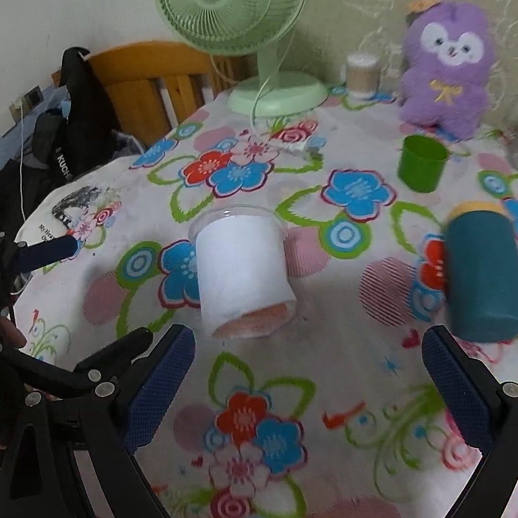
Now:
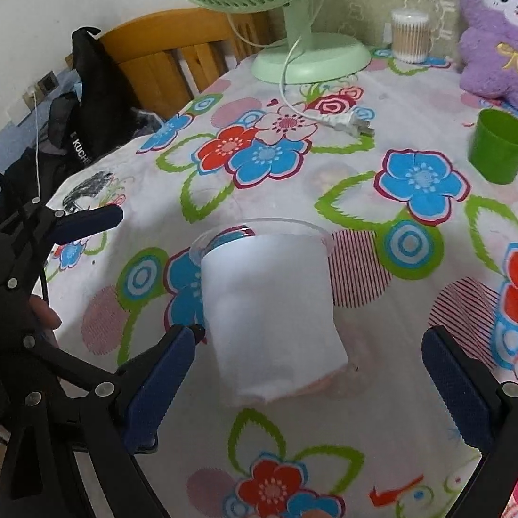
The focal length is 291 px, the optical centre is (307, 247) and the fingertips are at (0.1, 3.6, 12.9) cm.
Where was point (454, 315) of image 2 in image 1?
[379, 283]
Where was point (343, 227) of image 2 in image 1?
[295, 224]
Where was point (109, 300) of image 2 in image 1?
[109, 282]
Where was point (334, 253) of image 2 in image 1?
[288, 241]
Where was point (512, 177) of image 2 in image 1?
[434, 187]
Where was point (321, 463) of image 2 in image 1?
[282, 392]
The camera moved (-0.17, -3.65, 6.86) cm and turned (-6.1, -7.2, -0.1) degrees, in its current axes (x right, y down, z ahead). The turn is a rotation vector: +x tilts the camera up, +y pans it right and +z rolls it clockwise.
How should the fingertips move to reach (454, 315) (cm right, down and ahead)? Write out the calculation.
Same point in image 1: (379, 283)
Lens distortion: too large to triangulate
Estimated depth ~ 15.8 cm
Right of the camera ~ 8.9 cm
Down from the camera ~ 4.2 cm
From the fingertips = (right, down, depth) - fingertips = (8.9, 4.2, 15.8) - (0.1, 3.6, 12.9) = (8.8, 0.6, 2.9) cm
Between the fingers? no
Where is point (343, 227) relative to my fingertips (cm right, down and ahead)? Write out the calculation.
Same point in image 1: (295, 224)
Lens distortion: small
With the camera's turn undone = (295, 224) rotated by (6.1, 7.2, 0.1) degrees = (332, 192)
Shift in y = 192 - 227 = -35 px
Pixels from centre = 192 - 247 = -55 px
Depth = (focal length * move down - pixels from centre * move ahead) / shift = (291 * (-3.65) - (-55) * 6.86) / (-35) = (-1062.15 - (-377.3)) / (-35) = -684.85 / (-35) = 19.6 cm
Right of the camera = (x - centre x) * depth / focal length = (343 - 307) * 19.6 / 291 = 2.4 cm
Down from the camera = (y - centre y) * depth / focal length = (227 - 247) * 19.6 / 291 = -1.3 cm
From the fingertips = (right, down, depth) - fingertips = (2.4, -1.3, 19.6) - (0.1, 3.6, 12.9) = (2.3, -4.9, 6.7) cm
Between the fingers? no
